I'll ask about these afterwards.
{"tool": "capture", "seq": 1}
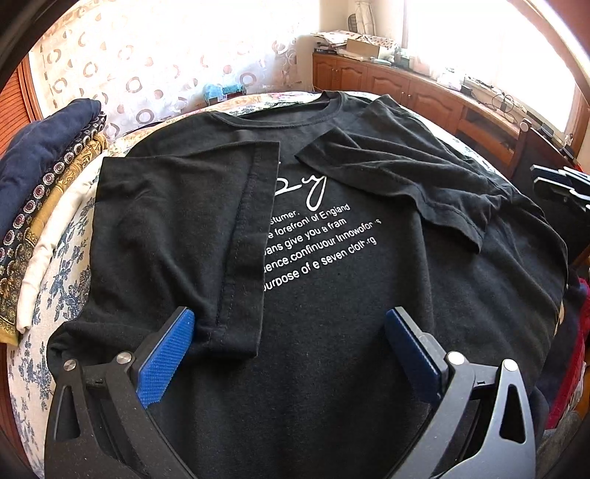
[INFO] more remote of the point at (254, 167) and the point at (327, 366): the point at (254, 167)
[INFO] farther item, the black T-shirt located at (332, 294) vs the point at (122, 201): the point at (122, 201)
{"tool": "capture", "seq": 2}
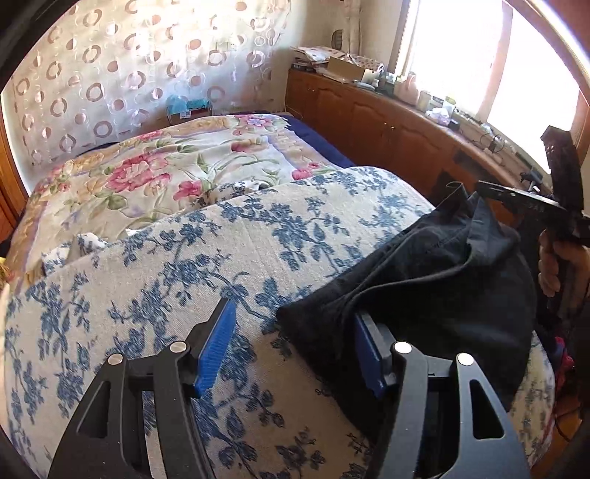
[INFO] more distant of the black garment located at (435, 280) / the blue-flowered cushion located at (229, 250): the blue-flowered cushion
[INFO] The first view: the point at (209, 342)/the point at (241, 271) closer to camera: the point at (209, 342)
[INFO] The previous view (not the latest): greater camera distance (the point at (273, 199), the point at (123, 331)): the point at (273, 199)
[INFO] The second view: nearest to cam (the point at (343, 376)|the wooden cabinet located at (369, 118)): the point at (343, 376)
